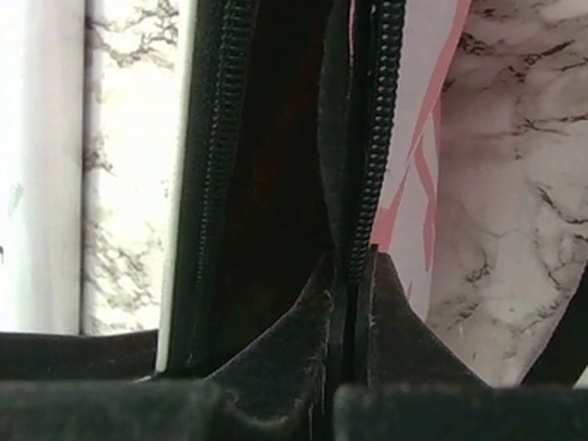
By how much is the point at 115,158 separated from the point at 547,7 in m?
0.346

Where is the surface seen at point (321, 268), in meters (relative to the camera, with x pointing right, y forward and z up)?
(0.006, 0.133, -0.009)

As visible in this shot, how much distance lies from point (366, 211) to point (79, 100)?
425 mm

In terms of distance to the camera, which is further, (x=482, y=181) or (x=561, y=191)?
(x=482, y=181)

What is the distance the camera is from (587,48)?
0.763ft

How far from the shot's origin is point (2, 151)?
1.603 feet

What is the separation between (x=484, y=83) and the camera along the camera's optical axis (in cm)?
26.8

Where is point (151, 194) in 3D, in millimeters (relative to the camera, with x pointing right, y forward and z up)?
(-96, 479, 18)

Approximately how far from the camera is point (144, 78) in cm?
45.1

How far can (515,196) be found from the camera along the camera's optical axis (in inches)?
10.64

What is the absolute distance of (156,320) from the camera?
514 millimetres

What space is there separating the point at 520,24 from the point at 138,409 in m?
0.250

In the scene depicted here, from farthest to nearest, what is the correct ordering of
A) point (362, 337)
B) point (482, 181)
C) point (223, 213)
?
point (482, 181)
point (223, 213)
point (362, 337)

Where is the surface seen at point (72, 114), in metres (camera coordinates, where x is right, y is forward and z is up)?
(-0.157, 0.505, 0.077)

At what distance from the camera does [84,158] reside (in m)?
0.539

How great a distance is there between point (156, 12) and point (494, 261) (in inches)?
10.38

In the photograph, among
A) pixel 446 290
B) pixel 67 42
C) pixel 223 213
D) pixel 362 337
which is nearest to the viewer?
pixel 362 337

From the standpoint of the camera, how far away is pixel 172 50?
1.381 feet

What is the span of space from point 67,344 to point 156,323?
349 millimetres

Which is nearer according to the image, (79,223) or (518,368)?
(518,368)

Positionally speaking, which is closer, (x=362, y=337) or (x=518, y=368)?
(x=362, y=337)

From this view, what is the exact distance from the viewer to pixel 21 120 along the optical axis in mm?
476

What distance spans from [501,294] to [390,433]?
0.270m
